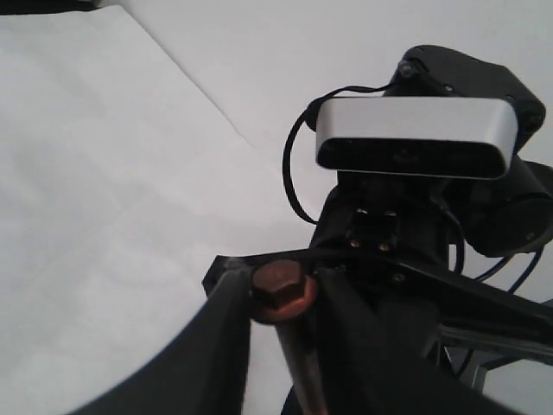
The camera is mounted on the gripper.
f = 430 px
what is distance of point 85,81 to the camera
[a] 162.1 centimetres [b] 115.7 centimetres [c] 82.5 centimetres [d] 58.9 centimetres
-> d
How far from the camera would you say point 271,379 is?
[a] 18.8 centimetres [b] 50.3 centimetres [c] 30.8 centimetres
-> b
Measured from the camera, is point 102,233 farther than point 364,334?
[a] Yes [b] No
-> a
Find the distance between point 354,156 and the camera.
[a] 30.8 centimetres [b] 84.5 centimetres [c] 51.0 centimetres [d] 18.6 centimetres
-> d
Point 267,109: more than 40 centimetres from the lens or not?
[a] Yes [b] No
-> a
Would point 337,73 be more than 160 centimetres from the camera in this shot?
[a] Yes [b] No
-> b
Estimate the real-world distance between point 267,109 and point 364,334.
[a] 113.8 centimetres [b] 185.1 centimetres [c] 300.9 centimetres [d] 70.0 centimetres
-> d
